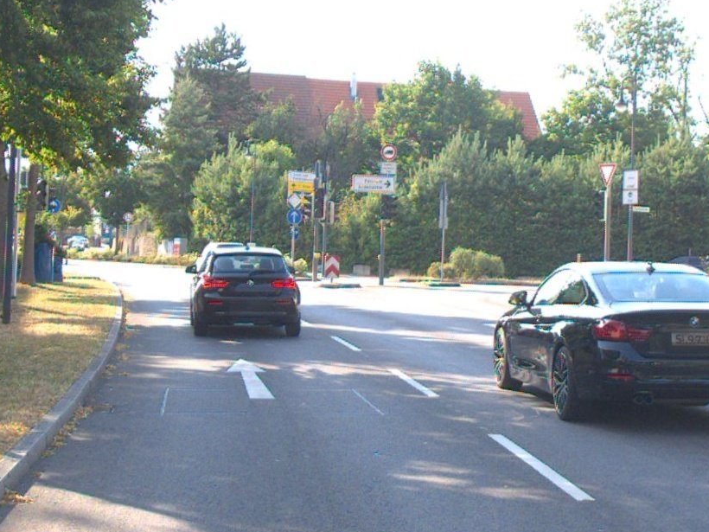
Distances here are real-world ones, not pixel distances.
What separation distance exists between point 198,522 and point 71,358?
30.1 ft

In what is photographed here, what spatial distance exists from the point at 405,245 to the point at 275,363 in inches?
2160

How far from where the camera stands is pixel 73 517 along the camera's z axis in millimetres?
7859

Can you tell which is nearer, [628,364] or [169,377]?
[628,364]

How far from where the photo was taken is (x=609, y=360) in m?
11.6

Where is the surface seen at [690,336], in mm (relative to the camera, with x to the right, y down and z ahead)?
(2787, 559, 11663)

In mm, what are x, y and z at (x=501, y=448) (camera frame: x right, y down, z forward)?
(1119, 1330, 10747)

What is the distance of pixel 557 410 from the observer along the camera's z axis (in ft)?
43.7

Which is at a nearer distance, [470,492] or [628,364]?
[470,492]

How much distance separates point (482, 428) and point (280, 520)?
4409 millimetres

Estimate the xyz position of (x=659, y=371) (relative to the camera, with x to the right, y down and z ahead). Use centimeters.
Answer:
(249, 82, 1148)

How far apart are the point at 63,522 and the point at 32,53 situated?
1201cm

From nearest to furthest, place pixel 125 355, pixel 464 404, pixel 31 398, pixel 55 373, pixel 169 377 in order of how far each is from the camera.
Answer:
pixel 31 398, pixel 464 404, pixel 55 373, pixel 169 377, pixel 125 355

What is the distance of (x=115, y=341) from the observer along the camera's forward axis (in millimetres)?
20127

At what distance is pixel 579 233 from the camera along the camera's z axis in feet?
226

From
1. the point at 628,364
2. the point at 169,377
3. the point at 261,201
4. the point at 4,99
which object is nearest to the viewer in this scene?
the point at 628,364

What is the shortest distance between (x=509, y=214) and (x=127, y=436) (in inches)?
2368

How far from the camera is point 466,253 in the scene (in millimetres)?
60891

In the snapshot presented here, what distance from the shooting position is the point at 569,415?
12845mm

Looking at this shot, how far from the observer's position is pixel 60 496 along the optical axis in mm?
8511

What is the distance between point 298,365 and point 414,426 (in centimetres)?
605

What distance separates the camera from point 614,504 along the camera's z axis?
8466 millimetres
